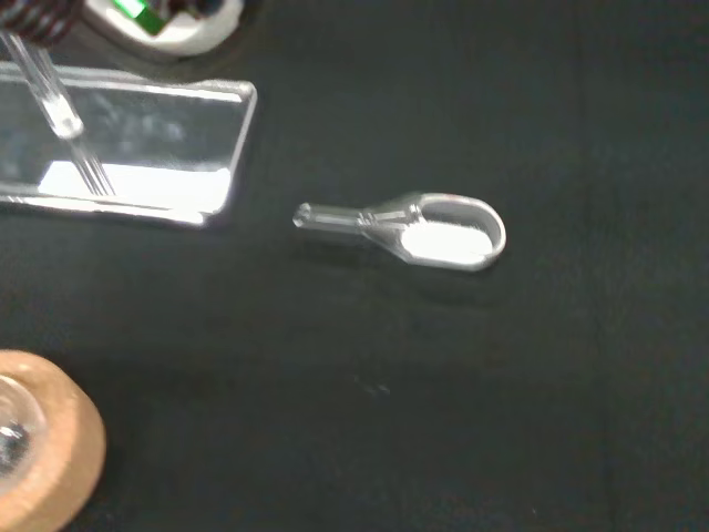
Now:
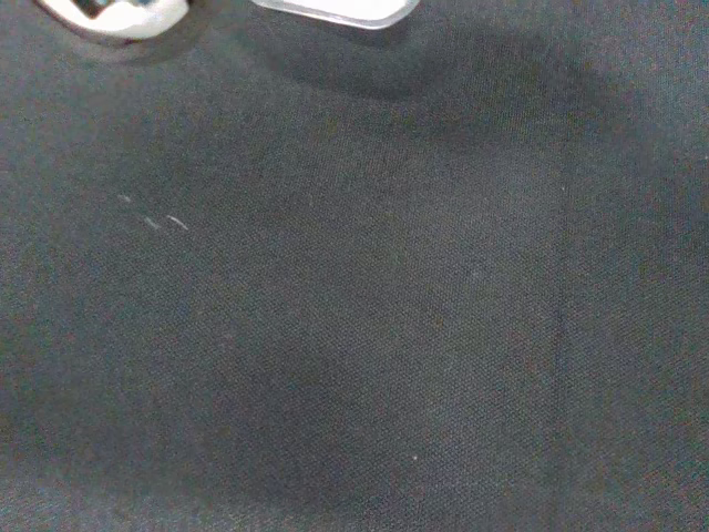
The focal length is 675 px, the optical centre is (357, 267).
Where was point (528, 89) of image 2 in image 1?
[566, 293]
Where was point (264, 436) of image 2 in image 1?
[451, 503]
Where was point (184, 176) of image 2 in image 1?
[384, 363]
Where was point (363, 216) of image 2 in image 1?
[485, 376]
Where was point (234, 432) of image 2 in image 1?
[435, 503]
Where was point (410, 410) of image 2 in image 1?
[528, 484]
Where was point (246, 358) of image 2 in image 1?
[434, 461]
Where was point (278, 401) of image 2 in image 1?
[456, 484]
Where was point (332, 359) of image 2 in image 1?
[481, 459]
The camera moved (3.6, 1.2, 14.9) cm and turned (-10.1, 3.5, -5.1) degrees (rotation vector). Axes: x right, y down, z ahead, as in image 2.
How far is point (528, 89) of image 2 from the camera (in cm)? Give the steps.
Same point in image 1: (566, 293)
Lens distortion: small
Corrected for the turn = (566, 293) rotated by (10.1, -3.5, 5.1) degrees = (525, 191)
Parallax in y = 191 - 89 = 102 px
Pixels from centre = 191 - 267 = -76 px
Depth = (focal length × move down - pixels from centre × move ahead) / parallax = (675 × 1.2 - (-76) × 14.9) / 102 = (810 - (-1132.4)) / 102 = 1942.4 / 102 = 19.0 cm
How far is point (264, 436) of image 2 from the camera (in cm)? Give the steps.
Same point in image 1: (451, 503)
Lens distortion: small
Corrected for the turn = (451, 503) rotated by (10.1, -3.5, 5.1) degrees = (391, 380)
Parallax in x = 391 - 264 = 127 px
Pixels from centre = 391 - 357 = 34 px
Depth = (focal length × move right - pixels from centre × move ahead) / parallax = (675 × 3.6 - 34 × 14.9) / 127 = (2430 - 506.6) / 127 = 1923.4 / 127 = 15.1 cm
